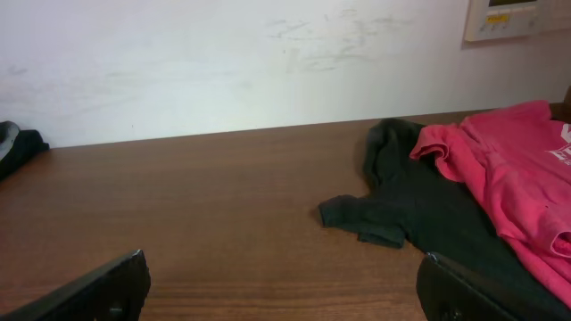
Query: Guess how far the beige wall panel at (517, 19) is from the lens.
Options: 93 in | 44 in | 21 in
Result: 21 in
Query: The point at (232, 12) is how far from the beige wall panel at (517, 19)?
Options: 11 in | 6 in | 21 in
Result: 21 in
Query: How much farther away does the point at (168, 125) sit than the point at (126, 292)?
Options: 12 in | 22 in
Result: 22 in
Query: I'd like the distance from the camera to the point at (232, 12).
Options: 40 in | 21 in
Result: 21 in
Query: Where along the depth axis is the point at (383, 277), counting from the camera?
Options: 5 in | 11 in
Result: 11 in
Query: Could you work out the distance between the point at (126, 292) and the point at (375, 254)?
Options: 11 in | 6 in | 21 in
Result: 11 in
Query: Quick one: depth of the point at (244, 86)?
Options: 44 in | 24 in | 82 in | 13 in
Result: 24 in
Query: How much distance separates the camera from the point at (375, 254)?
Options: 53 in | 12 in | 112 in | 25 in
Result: 12 in
